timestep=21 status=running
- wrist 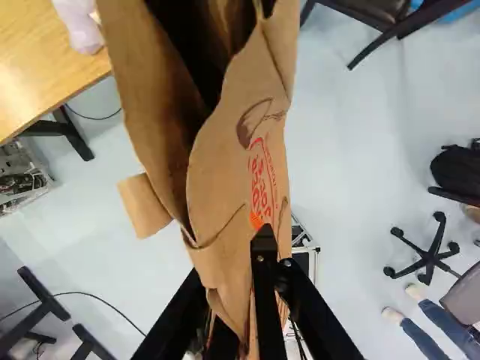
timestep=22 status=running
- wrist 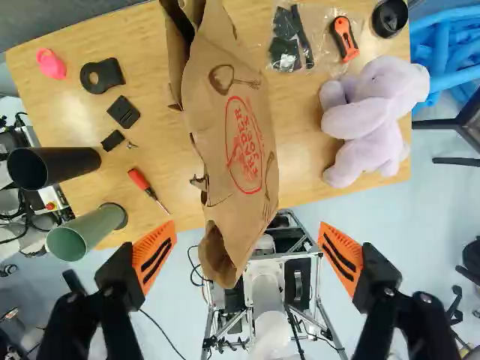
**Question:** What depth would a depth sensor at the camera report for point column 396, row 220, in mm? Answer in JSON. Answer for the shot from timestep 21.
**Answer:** {"estimate_mm": 1423}

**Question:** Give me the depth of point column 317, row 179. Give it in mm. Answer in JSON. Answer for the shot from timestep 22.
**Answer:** {"estimate_mm": 554}

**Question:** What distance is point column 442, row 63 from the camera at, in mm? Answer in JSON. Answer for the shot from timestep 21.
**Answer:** {"estimate_mm": 1139}

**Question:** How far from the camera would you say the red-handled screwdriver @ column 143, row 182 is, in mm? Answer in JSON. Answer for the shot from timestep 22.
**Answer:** {"estimate_mm": 512}

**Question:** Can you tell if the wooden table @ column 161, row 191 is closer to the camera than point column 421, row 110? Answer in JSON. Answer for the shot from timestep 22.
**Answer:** {"estimate": true}

